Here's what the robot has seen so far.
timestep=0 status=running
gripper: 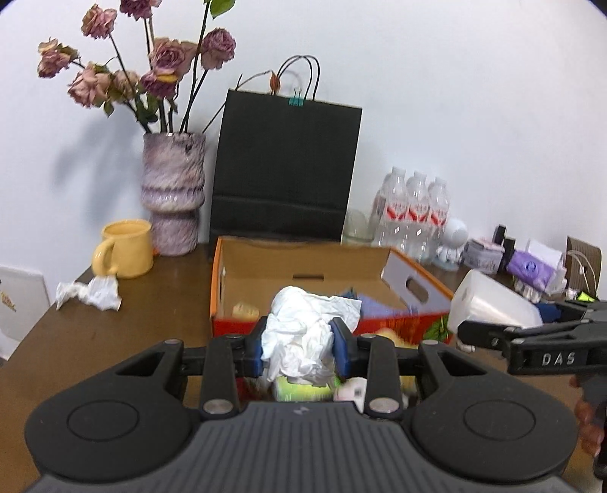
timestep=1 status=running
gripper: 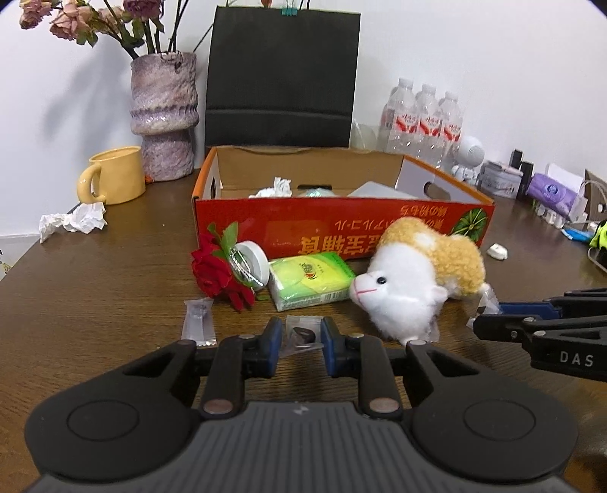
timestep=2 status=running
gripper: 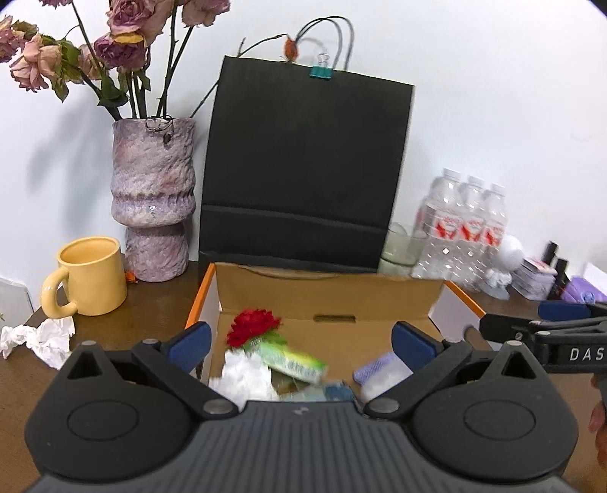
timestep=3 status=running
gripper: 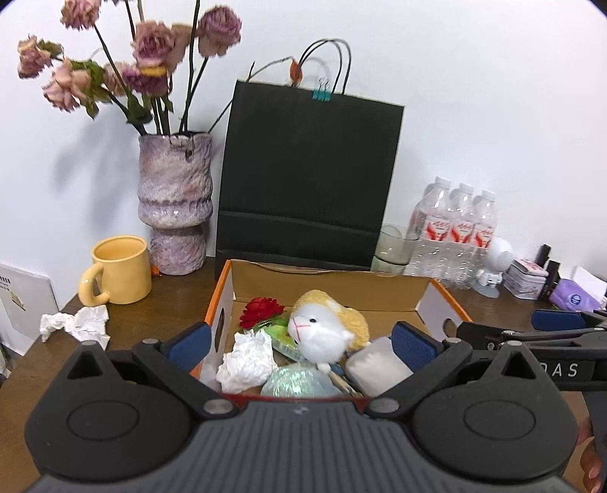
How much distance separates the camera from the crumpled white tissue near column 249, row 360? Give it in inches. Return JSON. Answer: {"result_in": 11}
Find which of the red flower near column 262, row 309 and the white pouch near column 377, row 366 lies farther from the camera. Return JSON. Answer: {"result": "red flower"}
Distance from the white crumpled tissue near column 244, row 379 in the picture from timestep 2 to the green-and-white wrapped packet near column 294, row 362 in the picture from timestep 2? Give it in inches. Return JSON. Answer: {"result_in": 2}
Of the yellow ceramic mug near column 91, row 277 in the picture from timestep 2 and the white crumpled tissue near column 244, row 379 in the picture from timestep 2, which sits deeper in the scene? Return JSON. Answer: {"result": "yellow ceramic mug"}
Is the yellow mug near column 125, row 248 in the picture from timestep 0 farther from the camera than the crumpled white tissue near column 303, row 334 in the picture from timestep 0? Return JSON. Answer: {"result": true}
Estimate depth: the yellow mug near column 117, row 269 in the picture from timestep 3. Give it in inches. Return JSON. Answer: {"result_in": 13}
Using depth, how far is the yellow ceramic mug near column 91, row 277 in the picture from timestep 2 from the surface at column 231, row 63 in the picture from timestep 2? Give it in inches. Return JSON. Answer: {"result_in": 12}
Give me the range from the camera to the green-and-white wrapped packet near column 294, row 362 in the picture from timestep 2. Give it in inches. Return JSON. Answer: {"result_in": 9}
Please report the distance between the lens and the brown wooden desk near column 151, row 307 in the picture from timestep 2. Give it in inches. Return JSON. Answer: {"result_in": 13}
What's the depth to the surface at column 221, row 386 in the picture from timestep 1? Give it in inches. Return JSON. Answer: {"result_in": 3}
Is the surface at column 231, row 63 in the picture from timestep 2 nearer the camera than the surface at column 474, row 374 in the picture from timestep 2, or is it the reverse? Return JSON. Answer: {"result": "surface at column 474, row 374 in the picture from timestep 2"}
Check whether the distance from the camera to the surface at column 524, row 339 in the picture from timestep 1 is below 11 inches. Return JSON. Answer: {"result": true}
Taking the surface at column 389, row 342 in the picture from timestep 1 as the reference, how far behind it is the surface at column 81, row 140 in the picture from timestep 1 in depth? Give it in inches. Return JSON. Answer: {"result_in": 11}
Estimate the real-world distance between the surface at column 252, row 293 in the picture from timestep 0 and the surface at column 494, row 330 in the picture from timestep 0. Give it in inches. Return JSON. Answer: {"result_in": 14}
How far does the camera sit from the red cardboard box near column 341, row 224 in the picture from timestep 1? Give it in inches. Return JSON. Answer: {"result_in": 10}
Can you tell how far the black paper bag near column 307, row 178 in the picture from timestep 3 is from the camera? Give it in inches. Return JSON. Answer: {"result_in": 16}
